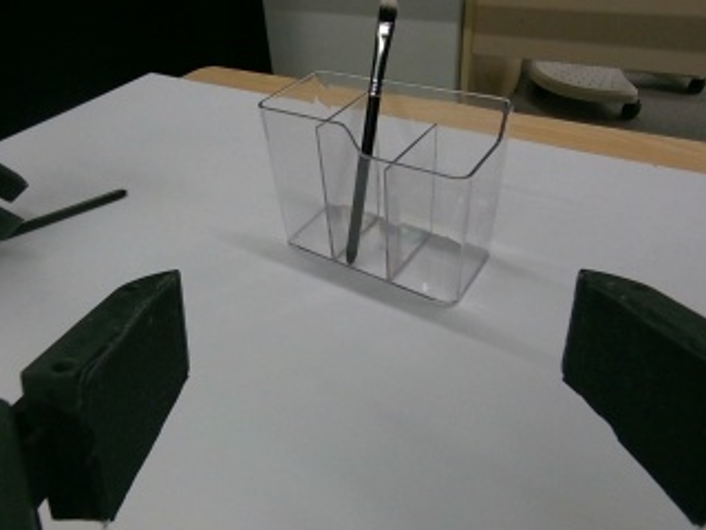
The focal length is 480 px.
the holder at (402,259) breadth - 5.2 inches.
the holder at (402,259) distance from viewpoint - 10.8 inches.
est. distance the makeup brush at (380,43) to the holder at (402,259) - 4.9 inches.
